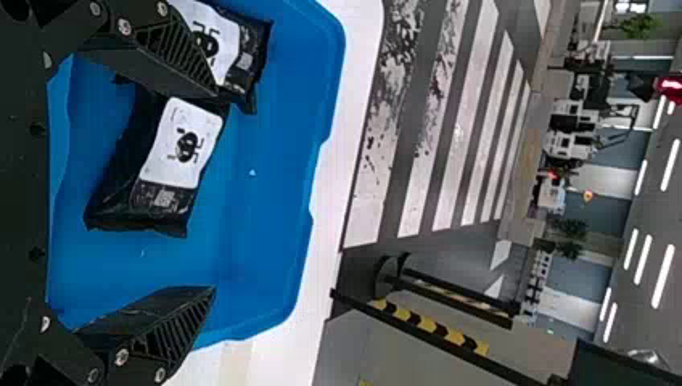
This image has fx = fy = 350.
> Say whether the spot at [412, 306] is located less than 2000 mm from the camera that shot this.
No.
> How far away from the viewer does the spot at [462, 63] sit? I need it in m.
Roughly 2.968 m.
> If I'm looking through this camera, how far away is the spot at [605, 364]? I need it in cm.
Roughly 126.6 cm.
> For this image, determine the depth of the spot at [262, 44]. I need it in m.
Roughly 0.316 m.
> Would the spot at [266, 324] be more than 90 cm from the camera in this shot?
No.
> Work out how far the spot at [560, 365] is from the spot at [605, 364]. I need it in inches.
Roughly 39.4 in.
